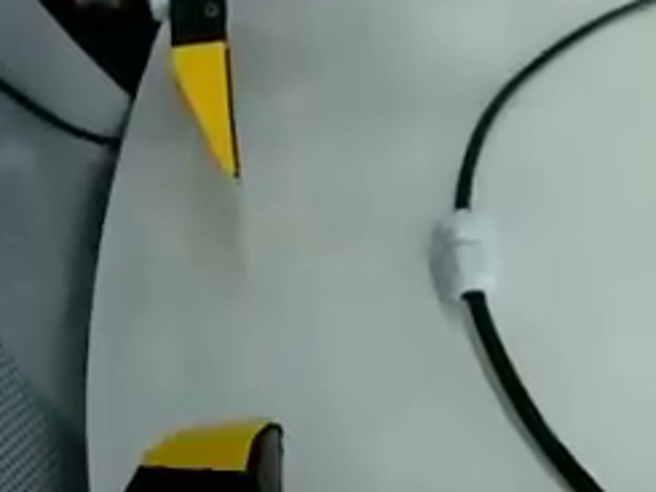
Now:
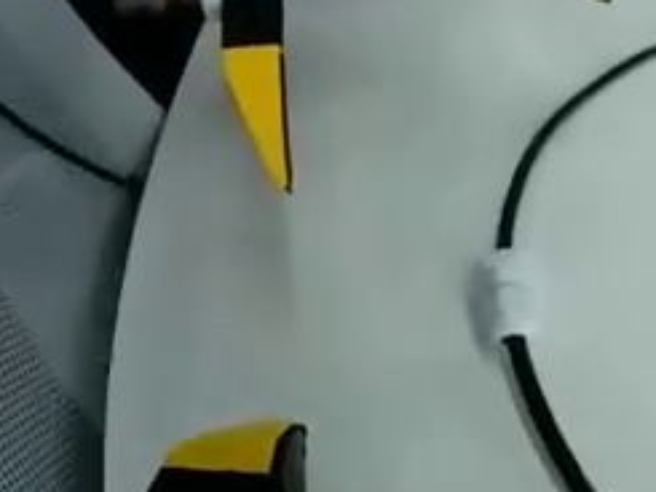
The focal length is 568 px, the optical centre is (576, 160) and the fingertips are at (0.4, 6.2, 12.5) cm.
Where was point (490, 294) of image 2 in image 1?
[449, 253]
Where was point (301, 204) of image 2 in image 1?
[253, 189]
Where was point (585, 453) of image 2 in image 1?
[548, 404]
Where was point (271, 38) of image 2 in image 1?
[216, 35]
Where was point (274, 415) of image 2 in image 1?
[249, 411]
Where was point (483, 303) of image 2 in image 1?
[443, 261]
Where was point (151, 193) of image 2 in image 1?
[120, 182]
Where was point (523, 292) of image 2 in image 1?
[480, 249]
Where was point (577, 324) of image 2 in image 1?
[536, 288]
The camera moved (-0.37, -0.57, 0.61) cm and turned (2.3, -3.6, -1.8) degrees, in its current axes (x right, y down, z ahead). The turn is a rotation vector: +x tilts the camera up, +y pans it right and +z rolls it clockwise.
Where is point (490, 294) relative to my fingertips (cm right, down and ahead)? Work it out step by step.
Match in image 1: (449, 253)
Lens distortion: too large to triangulate
Depth ≈ 19.7 cm
Right of the camera ≈ -3.1 cm
Down from the camera ≈ 4.8 cm
From the fingertips = (right, down, depth) − fingertips = (-3.1, 4.8, 19.7) − (0.4, 6.2, 12.5) = (-3.5, -1.4, 7.2) cm
If I closed now, would that point be between the fingertips? no
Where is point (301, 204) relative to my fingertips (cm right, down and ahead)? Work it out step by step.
Match in image 1: (253, 189)
Lens distortion: too large to triangulate
Depth ≈ 23.6 cm
Right of the camera ≈ -12.5 cm
Down from the camera ≈ 2.0 cm
From the fingertips = (right, down, depth) − fingertips = (-12.5, 2.0, 23.6) − (0.4, 6.2, 12.5) = (-12.9, -4.2, 11.1) cm
If I closed now, would that point be between the fingertips? no
